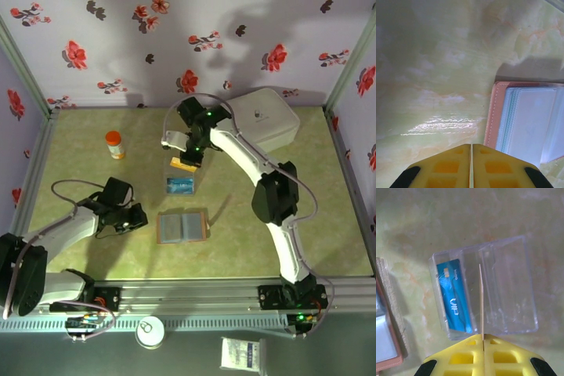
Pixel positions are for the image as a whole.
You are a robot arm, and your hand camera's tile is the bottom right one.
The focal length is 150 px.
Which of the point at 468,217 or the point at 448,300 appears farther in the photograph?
the point at 468,217

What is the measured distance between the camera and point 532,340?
0.23 metres

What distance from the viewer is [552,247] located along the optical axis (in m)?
0.21

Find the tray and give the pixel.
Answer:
(511, 285)

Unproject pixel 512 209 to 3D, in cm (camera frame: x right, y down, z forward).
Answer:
(6.0, -10.3, 21.2)

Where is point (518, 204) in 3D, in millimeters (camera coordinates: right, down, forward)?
(68, -110, 211)

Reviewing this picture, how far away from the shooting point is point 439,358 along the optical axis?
6.5 centimetres

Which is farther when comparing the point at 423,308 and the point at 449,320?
the point at 423,308

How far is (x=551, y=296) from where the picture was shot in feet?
0.72

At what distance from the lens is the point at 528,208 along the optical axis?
0.21m

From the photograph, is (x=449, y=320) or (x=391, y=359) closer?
(x=449, y=320)

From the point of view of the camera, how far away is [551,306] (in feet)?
0.73

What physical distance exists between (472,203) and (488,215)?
0.092ft

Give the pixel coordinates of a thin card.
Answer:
(481, 301)

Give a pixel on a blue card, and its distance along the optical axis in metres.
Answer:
(454,297), 0.186 metres

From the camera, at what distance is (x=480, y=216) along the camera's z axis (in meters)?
0.21

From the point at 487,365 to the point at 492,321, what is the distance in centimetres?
16.9

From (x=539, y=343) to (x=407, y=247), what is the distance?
0.789ft

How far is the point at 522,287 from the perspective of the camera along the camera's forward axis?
0.22 metres
